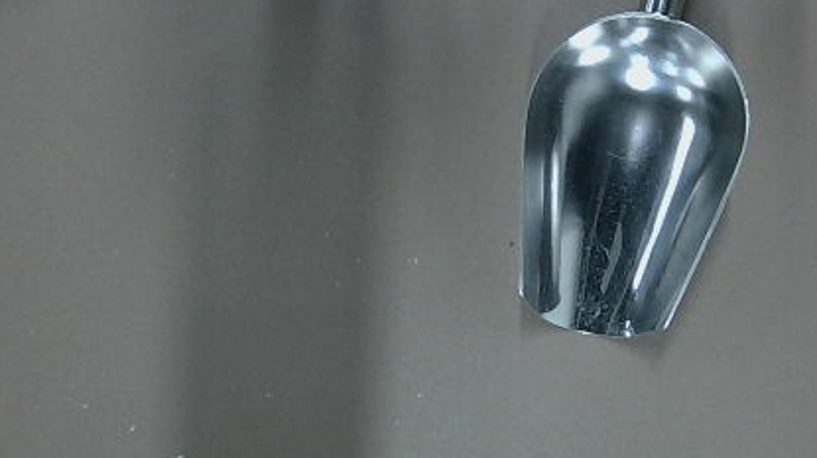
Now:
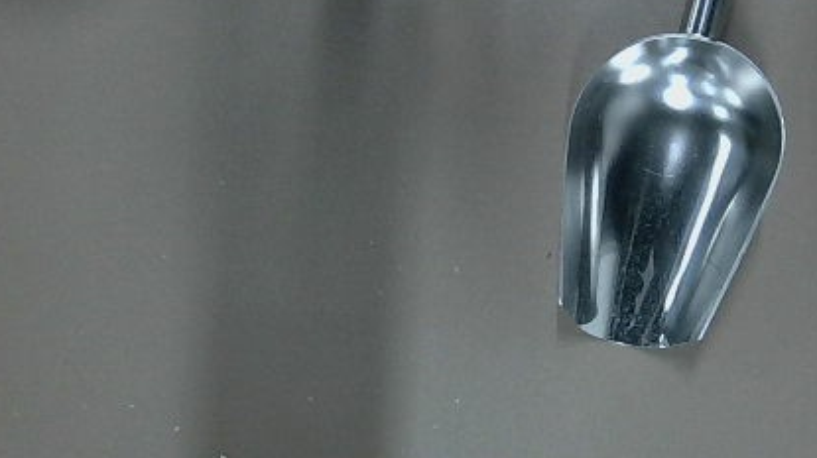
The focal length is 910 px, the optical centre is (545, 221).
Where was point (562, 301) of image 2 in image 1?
[522, 291]
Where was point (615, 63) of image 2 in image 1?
[573, 44]
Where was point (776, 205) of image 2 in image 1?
[742, 188]
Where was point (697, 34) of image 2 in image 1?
[657, 13]
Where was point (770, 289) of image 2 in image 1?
[739, 274]
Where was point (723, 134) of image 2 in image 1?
[686, 116]
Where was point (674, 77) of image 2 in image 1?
[635, 58]
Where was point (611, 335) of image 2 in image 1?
[575, 324]
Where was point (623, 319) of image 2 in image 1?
[588, 308]
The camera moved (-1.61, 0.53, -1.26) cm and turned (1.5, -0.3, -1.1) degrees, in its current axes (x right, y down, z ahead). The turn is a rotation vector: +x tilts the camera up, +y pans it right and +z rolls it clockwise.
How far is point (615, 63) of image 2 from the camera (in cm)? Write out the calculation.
Match in image 1: (573, 44)
Lens distortion: small
With the camera's turn undone = (573, 44) rotated by (-1.5, 0.3, 1.1) degrees = (581, 69)
Disparity in x = 581 - 615 = -34 px
Pixels from centre = 581 - 545 = 36 px
Depth = (focal length * move right - pixels from centre * move ahead) / disparity = (910 * (-1.61) - 36 * (-1.26)) / (-34) = (-1465.1 - (-45.36)) / (-34) = -1419.74 / (-34) = 41.8 cm
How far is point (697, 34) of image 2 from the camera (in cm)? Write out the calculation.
Match in image 1: (657, 13)
Lens distortion: small
With the camera's turn undone = (657, 13) rotated by (-1.5, 0.3, 1.1) degrees = (665, 40)
Disparity in x = 665 - 697 = -32 px
Pixels from centre = 665 - 545 = 120 px
Depth = (focal length * move right - pixels from centre * move ahead) / disparity = (910 * (-1.61) - 120 * (-1.26)) / (-32) = (-1465.1 - (-151.2)) / (-32) = -1313.9 / (-32) = 41.1 cm
